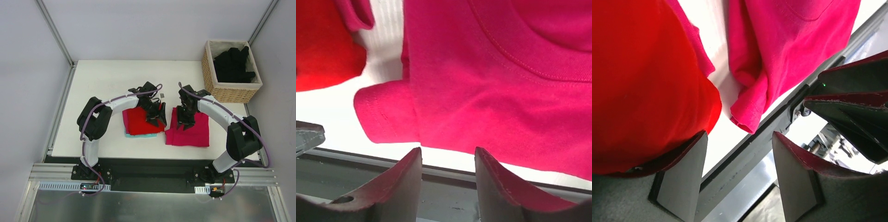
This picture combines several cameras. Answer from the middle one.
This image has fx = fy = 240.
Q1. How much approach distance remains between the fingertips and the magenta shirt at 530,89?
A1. Around 37 millimetres to go.

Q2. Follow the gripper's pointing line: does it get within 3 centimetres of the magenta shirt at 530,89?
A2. No.

